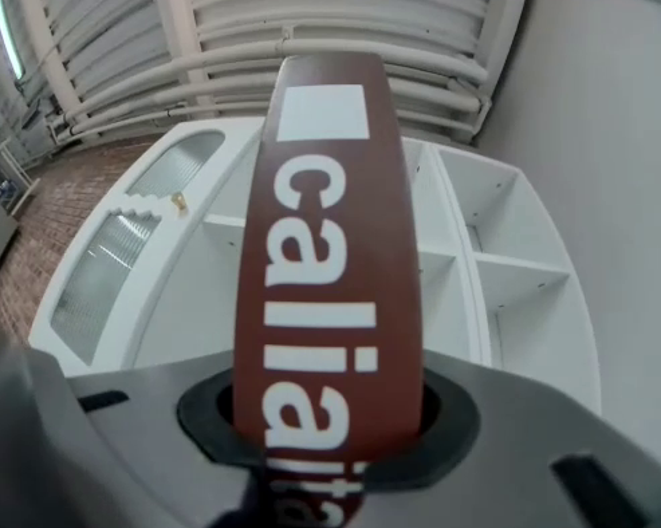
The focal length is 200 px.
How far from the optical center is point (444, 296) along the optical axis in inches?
10.99

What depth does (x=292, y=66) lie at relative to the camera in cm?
7.8

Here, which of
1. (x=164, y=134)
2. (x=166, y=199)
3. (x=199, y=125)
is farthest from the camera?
(x=164, y=134)

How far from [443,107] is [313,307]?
1268 mm

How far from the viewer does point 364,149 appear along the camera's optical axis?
0.065 meters

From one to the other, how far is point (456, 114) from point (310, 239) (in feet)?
4.173

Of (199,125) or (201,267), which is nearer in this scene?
(201,267)

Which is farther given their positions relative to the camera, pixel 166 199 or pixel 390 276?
pixel 166 199

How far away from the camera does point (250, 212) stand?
6.3cm

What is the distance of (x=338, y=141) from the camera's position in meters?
0.066

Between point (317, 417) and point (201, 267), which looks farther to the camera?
point (201, 267)

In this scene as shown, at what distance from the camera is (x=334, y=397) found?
0.166 ft

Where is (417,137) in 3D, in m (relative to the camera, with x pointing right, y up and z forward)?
(0.506, 0.716, 0.979)

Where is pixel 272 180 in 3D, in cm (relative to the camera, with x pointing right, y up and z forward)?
(-2.0, 2.9, 6.5)

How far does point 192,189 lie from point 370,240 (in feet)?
1.143

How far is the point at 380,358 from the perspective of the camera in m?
0.052

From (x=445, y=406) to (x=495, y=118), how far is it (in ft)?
4.695

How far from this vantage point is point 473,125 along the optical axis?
31.04 inches

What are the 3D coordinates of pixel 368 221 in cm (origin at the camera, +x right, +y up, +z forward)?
(1.1, 1.3, 6.0)

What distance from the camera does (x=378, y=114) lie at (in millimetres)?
68

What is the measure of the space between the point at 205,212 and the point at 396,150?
0.308m

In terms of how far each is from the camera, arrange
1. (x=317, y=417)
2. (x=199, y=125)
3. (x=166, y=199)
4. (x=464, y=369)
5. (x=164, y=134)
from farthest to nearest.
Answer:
(x=164, y=134), (x=199, y=125), (x=166, y=199), (x=464, y=369), (x=317, y=417)

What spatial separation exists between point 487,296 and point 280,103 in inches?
18.47
